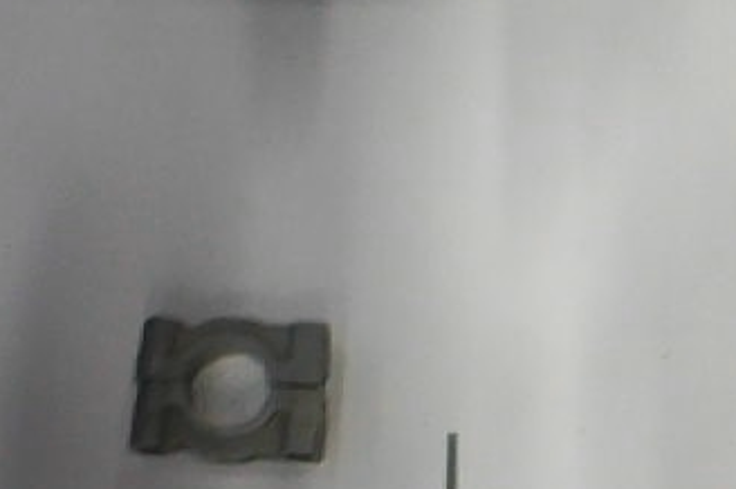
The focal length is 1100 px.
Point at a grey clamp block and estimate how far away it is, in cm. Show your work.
Location: (169, 420)
Opposite edges: (138, 385), (324, 395)
Size in pixels = √((324 − 138)² + (395 − 385)²) = 186 px
True size ≈ 5.2 cm
Distance from the camera = focal length × true size / size in pixels = 1100 × 5.2 / 186 = 30.8 cm
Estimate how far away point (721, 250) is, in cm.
33.1
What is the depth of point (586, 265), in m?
0.329
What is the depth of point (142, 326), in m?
0.323
